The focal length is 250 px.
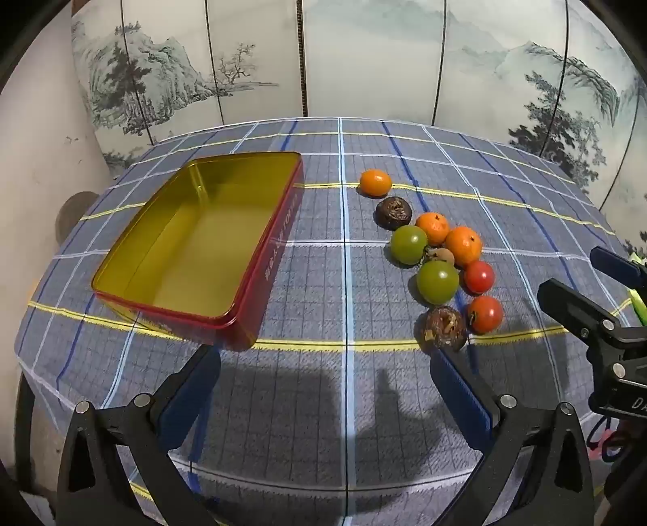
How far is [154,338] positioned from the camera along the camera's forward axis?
0.599 ft

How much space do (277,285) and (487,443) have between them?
0.20 metres

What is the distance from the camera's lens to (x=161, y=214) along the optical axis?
0.25 metres

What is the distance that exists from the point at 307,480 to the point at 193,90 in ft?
4.56

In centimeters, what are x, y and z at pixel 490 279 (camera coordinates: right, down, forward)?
(15.1, 0.5, 18.9)

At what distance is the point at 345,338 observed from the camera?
18.6 cm

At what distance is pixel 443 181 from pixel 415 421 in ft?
1.07

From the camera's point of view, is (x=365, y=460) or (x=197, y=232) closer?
(x=365, y=460)

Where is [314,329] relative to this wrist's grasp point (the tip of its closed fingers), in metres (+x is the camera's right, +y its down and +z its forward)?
(-0.007, 0.009, 0.061)

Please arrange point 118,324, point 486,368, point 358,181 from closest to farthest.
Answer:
point 486,368, point 118,324, point 358,181

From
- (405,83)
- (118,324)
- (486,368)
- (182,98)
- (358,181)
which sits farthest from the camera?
(182,98)

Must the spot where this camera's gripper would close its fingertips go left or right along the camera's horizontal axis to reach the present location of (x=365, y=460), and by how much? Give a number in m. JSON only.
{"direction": "right", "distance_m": 0.027}

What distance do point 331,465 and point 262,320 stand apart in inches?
4.88

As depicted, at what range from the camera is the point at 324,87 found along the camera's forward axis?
0.71 metres

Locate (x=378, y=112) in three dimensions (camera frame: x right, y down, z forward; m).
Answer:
(0.204, -0.602, 0.772)

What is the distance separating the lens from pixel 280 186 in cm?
31.6

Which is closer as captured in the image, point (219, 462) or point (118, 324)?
point (219, 462)

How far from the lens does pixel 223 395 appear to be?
15.7 cm

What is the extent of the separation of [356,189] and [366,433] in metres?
0.28

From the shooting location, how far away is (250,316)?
6.71 inches

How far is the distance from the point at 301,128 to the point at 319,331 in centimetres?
46.6

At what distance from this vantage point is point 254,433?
13.9 centimetres

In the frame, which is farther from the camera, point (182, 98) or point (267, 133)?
point (182, 98)

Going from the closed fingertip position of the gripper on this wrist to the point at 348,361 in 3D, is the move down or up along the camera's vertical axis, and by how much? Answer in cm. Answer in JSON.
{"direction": "down", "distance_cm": 3.0}

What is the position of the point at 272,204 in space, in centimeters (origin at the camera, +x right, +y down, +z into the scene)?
(-6.3, -8.6, 29.2)

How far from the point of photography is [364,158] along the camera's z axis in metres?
0.37

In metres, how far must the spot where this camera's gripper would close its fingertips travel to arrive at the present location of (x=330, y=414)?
0.06
